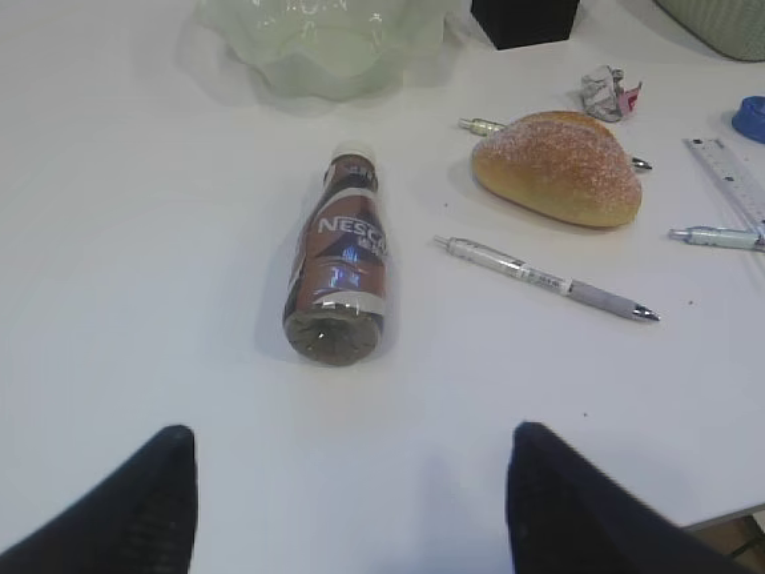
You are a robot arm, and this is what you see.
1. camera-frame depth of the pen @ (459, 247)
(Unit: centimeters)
Measured from the camera, the pen @ (459, 247) is 44.0 cm away.
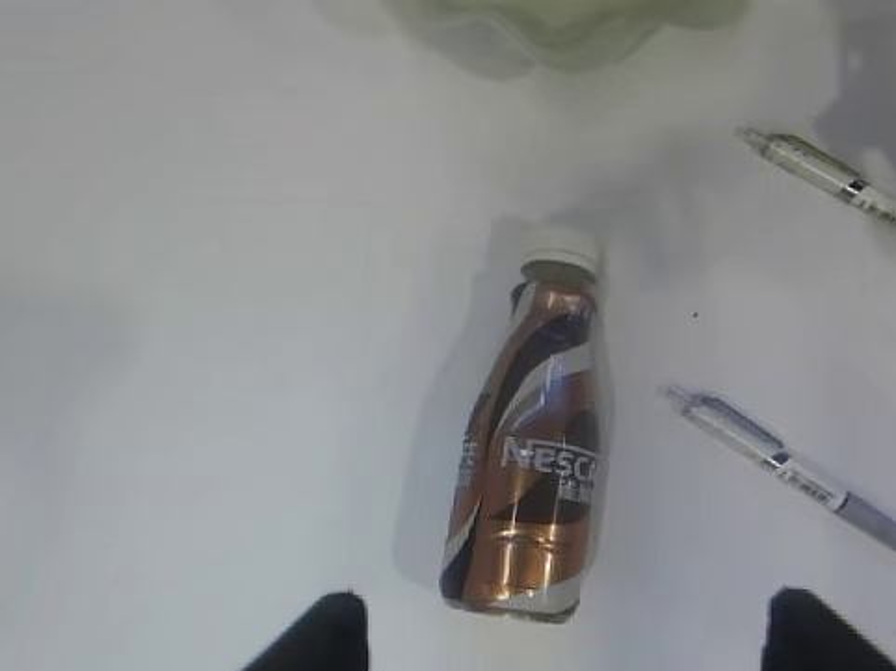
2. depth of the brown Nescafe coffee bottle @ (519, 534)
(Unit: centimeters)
Measured from the camera, the brown Nescafe coffee bottle @ (519, 534) is 34.9 cm away.
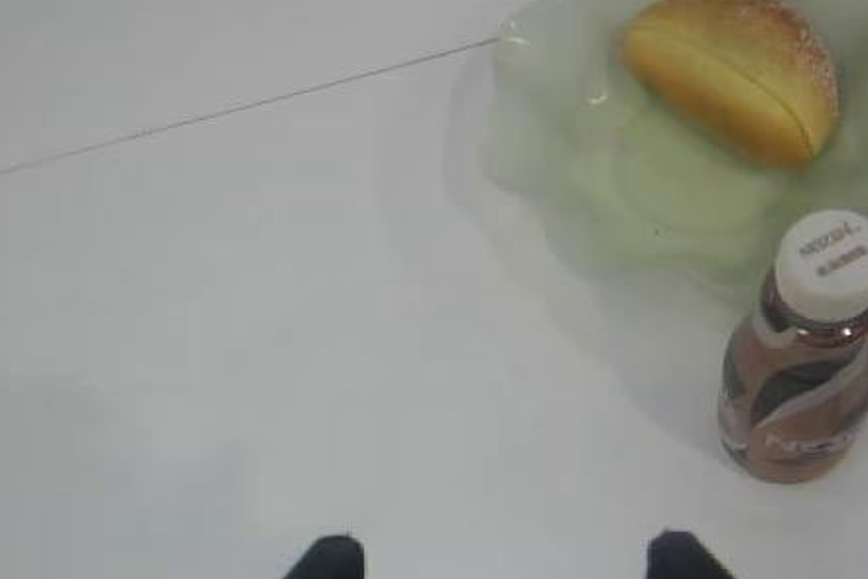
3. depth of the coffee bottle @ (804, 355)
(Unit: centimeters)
Measured from the camera, the coffee bottle @ (804, 355) is 32.1 cm away.
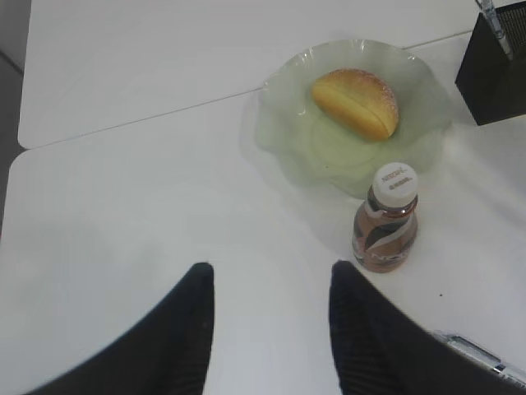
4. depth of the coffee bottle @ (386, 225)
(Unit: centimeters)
Measured from the camera, the coffee bottle @ (386, 225) is 33.1 cm away.
